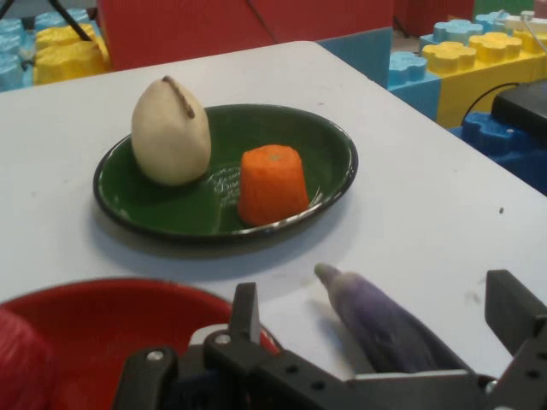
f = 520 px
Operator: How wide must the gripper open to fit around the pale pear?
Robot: 64 mm
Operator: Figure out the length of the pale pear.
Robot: 90 mm
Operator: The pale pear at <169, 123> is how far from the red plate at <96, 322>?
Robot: 178 mm
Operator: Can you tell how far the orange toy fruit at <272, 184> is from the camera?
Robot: 387 mm
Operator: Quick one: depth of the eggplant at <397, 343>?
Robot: 276 mm
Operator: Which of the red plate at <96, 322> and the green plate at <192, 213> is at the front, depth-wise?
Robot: the red plate
